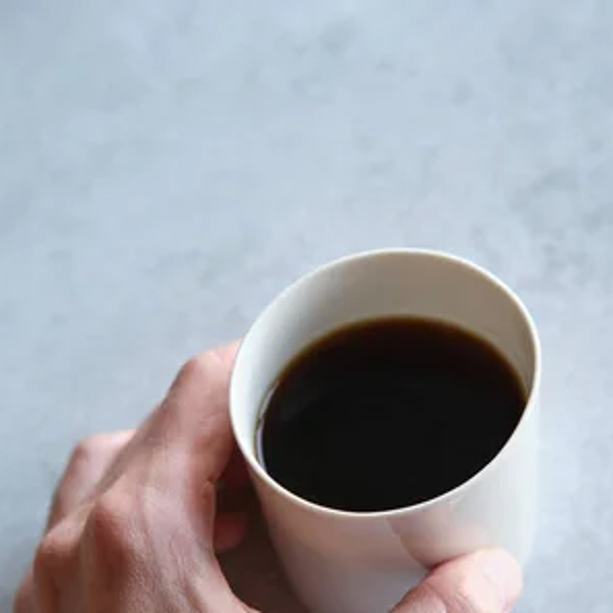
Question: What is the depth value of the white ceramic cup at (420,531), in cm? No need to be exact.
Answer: 45 centimetres.

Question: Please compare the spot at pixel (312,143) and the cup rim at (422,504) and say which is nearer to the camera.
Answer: The cup rim at (422,504).

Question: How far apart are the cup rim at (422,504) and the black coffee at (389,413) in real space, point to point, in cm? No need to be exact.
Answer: 6 centimetres.

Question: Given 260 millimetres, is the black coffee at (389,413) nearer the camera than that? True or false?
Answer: False.

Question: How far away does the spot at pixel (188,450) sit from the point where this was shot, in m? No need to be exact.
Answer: 0.50 metres.

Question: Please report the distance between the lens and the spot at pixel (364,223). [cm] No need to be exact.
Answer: 61 centimetres.

